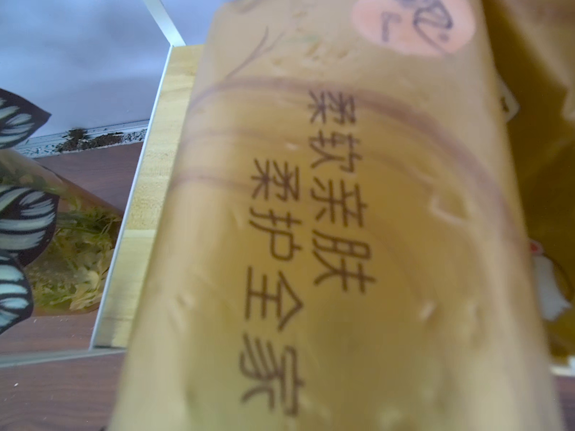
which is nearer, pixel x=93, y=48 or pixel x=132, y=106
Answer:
pixel x=93, y=48
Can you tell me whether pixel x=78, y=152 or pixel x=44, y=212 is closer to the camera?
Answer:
pixel x=44, y=212
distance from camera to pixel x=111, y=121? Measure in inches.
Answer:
~16.6 inches
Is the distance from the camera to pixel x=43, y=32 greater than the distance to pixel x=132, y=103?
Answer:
no
